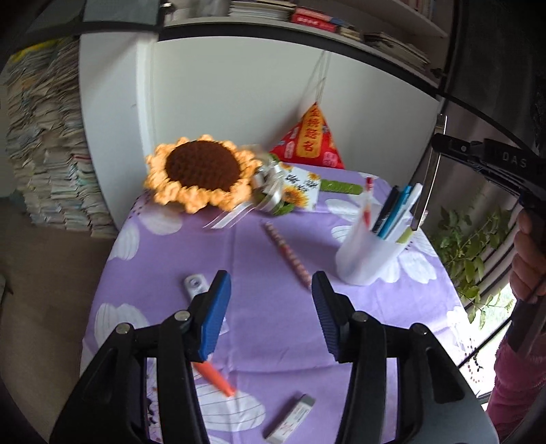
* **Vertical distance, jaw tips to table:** 0.113 metres
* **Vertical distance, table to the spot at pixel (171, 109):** 0.070 metres
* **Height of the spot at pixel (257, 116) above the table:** 0.053 metres
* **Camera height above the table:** 0.227 metres
